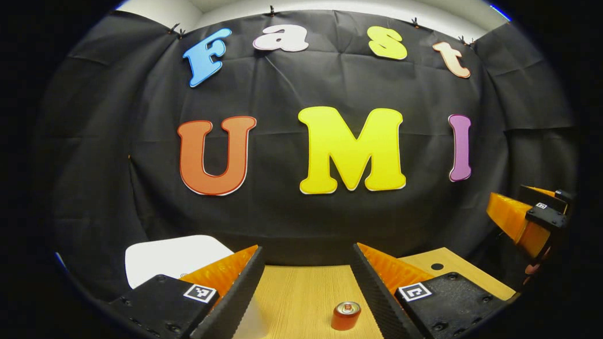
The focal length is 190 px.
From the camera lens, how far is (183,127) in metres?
0.585

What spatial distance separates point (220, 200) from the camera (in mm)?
566

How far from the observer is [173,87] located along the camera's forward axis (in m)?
0.584

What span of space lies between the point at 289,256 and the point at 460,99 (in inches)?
38.76

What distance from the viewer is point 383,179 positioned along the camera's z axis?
52.9cm

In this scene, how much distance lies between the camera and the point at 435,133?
1.729ft

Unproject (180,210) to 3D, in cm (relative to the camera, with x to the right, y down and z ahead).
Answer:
(-45.0, 17.0, 56.5)

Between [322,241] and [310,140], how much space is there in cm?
36.7

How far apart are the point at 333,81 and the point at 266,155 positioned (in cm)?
36.3

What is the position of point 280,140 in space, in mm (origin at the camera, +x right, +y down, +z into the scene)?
(-67, -101, 565)

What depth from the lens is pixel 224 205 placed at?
565mm

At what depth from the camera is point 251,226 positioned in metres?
0.561

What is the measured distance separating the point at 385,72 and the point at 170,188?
3.092 ft

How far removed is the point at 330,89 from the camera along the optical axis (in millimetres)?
555
